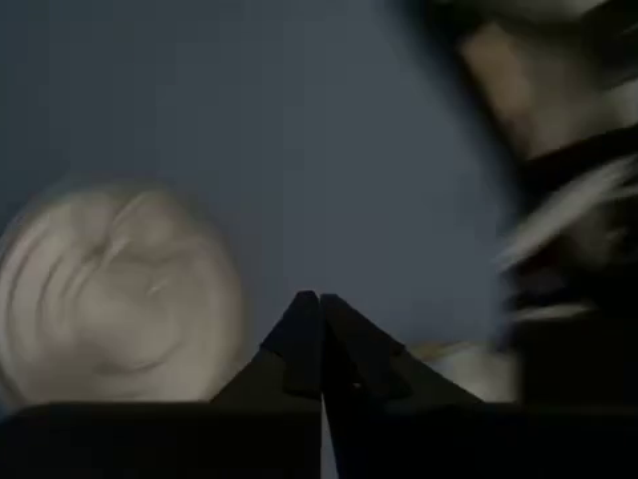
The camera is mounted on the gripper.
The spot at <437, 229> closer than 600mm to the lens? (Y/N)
Y.
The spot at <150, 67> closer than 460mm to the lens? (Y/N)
Y.
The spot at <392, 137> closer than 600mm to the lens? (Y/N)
Y.
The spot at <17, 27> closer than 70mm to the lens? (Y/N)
N.
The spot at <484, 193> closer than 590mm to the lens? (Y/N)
Y.
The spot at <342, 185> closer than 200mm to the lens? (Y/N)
N.
